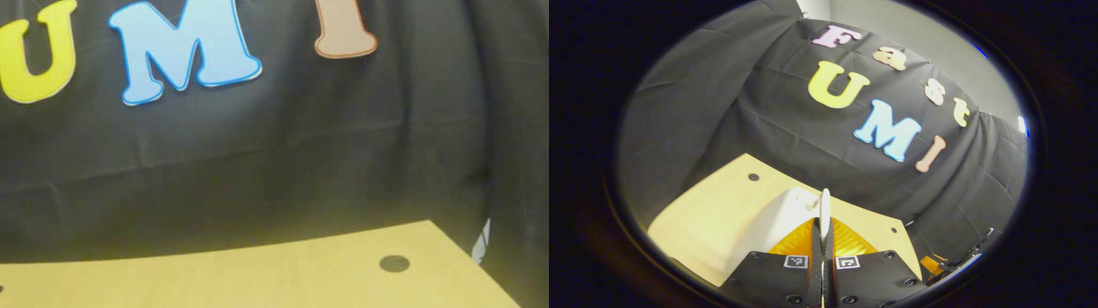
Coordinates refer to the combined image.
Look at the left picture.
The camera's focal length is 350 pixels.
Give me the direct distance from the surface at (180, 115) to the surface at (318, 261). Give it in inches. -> 18.5
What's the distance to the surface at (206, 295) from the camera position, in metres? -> 0.506
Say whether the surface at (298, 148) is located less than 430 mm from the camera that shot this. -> No.
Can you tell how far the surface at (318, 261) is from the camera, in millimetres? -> 588
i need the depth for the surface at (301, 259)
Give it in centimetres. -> 60.3
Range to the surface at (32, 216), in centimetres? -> 77.2
